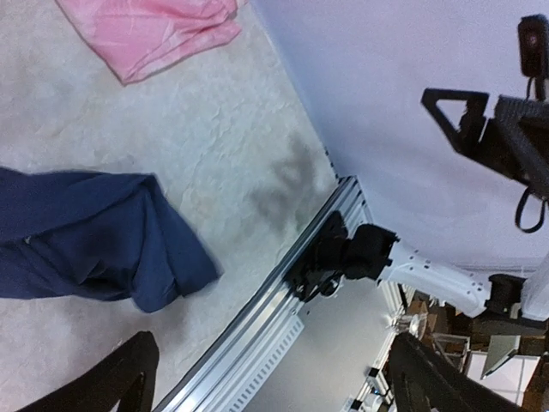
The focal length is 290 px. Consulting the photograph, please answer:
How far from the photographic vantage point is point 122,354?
2.84 inches

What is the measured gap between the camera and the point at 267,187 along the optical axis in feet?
1.545

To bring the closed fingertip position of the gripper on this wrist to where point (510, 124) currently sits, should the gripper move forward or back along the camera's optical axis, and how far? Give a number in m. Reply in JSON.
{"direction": "forward", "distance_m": 0.036}

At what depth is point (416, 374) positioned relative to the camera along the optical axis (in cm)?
7.2

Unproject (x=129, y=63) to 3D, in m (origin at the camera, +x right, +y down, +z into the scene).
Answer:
(-0.169, -0.163, 0.292)

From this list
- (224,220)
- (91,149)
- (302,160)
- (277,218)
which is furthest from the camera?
(302,160)

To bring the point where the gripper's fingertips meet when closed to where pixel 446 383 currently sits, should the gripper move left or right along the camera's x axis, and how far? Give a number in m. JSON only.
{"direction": "right", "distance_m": 0.045}

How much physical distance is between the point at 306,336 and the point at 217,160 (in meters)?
0.365

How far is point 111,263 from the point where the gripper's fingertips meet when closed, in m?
0.218

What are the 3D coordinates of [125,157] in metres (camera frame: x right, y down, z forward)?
(-0.174, -0.052, 0.314)

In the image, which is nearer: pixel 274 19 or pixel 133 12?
pixel 133 12

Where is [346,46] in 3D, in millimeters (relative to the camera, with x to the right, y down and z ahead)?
(137, -284, 474)

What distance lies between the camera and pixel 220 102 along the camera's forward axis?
415 mm

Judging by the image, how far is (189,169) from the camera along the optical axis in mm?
374

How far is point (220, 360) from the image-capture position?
385 millimetres

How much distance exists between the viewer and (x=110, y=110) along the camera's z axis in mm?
299

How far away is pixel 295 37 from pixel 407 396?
57.9cm

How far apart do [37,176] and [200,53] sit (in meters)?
0.286

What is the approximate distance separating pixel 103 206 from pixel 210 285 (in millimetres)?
191

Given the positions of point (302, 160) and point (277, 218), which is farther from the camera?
point (302, 160)

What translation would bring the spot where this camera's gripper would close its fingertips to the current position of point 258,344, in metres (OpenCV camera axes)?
(-0.023, 0.179, 0.343)

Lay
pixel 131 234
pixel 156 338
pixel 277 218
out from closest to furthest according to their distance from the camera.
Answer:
pixel 131 234, pixel 156 338, pixel 277 218

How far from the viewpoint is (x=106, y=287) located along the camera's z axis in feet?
0.878

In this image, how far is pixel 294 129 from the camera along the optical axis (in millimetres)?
528

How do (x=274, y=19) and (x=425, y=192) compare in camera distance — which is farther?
(x=425, y=192)

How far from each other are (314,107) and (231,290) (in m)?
0.389

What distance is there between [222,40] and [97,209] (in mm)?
317
